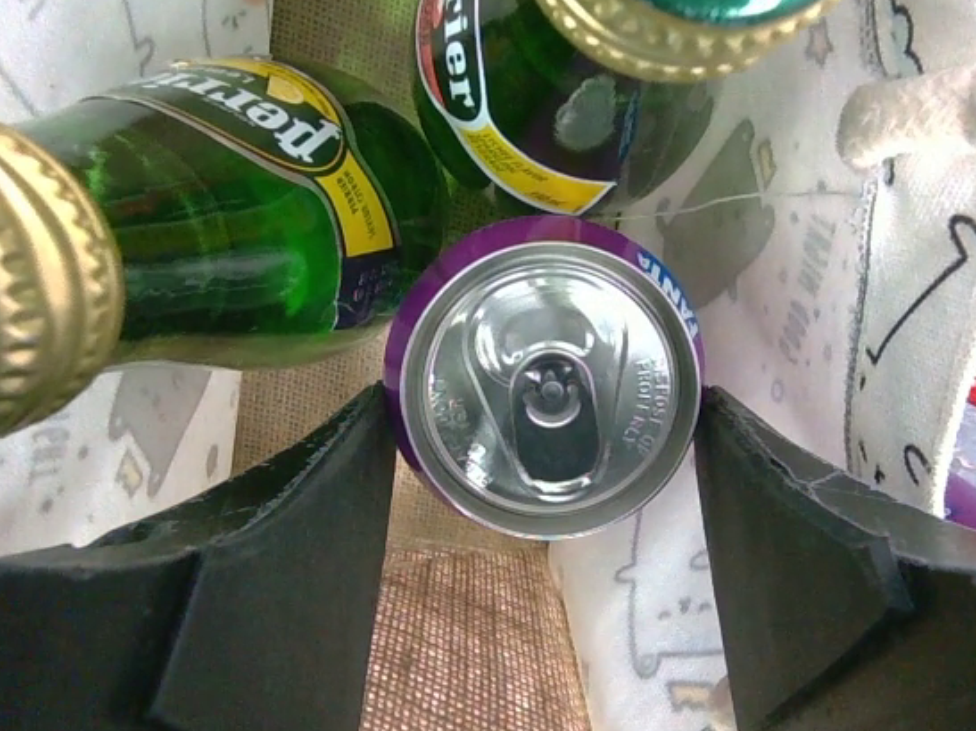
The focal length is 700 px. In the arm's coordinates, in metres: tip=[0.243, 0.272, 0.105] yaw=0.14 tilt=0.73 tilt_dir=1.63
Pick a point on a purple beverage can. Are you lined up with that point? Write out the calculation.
Purple beverage can: at (546, 348)
Spot straight below the gripper: (547, 410)
Error right in the image ≈ -0.002 m
Error up in the image ≈ 0.017 m
Image right, in the arm's axes = (cos(yaw), sin(yaw)) = (cos(0.14), sin(0.14)) = (0.990, 0.140)
Image up, in the arm's axes = (-sin(yaw), cos(yaw)) = (-0.140, 0.990)
Move = error right × image right + error up × image up = -0.002 × (0.990, 0.140) + 0.017 × (-0.140, 0.990) = (-0.004, 0.017) m
Goal = tip + move = (0.243, 0.272) + (-0.004, 0.017) = (0.239, 0.289) m
Distance to move = √((-0.004)² + 0.017²) = 0.017 m
Lined up (within 0.02 m)? 0.017 < 0.02, so yes
